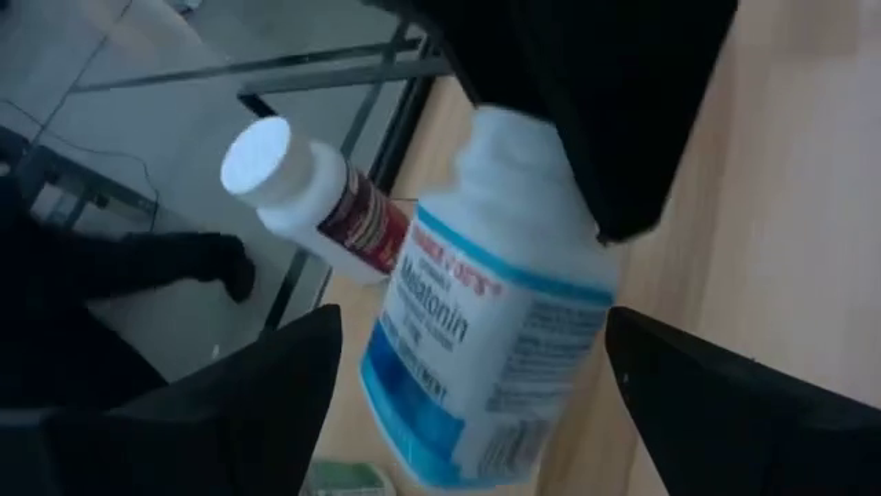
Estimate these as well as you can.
In which direction and by how much should the end effector translate sideways to align with the blue-labelled bottle at pixel (474, 343)? I need it in cm.
Answer: left: 0.4
Quick one: lateral offset from the jaws to the red-labelled bottle at pixel (317, 200)? I need it in cm.
Answer: left: 8.3
